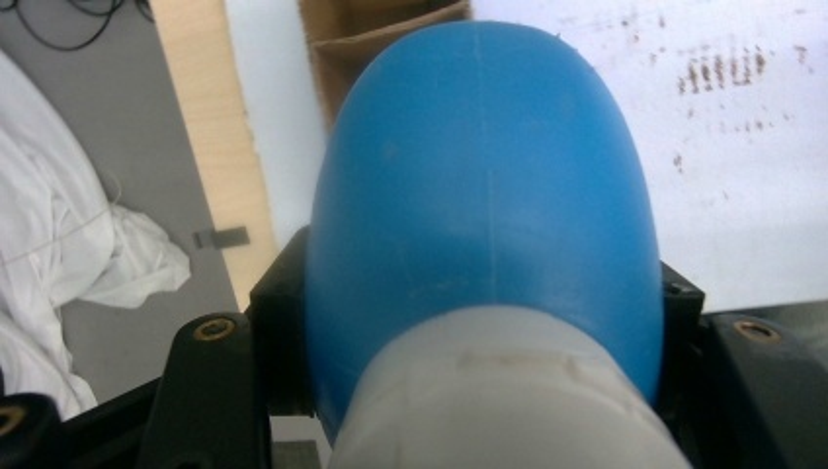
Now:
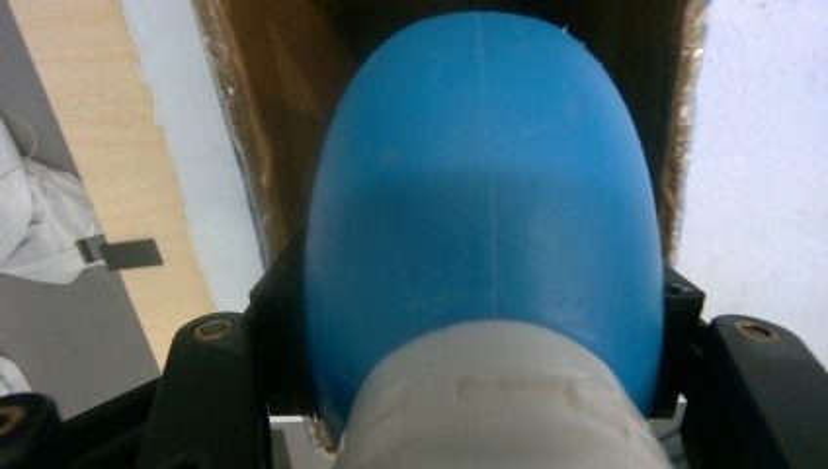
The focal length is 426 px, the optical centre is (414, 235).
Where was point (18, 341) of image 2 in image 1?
[91, 360]
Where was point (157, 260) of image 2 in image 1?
[246, 241]
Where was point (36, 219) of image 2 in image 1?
[116, 252]
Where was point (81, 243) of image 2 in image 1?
[194, 236]
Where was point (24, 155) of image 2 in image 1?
[111, 200]
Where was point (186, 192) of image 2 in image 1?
[270, 193]
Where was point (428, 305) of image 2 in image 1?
moved
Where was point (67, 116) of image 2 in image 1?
[200, 151]
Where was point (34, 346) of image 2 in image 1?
[104, 365]
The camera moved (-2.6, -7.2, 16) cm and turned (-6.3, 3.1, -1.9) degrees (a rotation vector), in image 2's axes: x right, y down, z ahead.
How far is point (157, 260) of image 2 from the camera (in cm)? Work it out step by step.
In image 1: (246, 241)
Lens distortion: small
Corrected for the turn = (246, 241) rotated by (6.3, -3.1, 1.9) degrees = (218, 187)
Parallax in y = 187 - 260 = -73 px
Pixels from centre = 187 - 235 = -48 px
Depth = (focal length · move down - pixels from centre · move ahead) / parallax = (426 · (-7.2) - (-48) · 16) / (-73) = (-3067.2 - (-768)) / (-73) = -2299.2 / (-73) = 31.5 cm
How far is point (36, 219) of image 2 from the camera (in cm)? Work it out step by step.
In image 1: (116, 252)
Lens distortion: small
Corrected for the turn = (116, 252) rotated by (6.3, -3.1, 1.9) degrees = (80, 194)
Parallax in x = 80 - 36 = 44 px
Pixels from centre = 80 - 414 = -334 px
Depth = (focal length · move right - pixels from centre · move ahead) / parallax = (426 · (-2.6) - (-334) · 16) / 44 = (-1107.6 - (-5344)) / 44 = 4236.4 / 44 = 96.3 cm
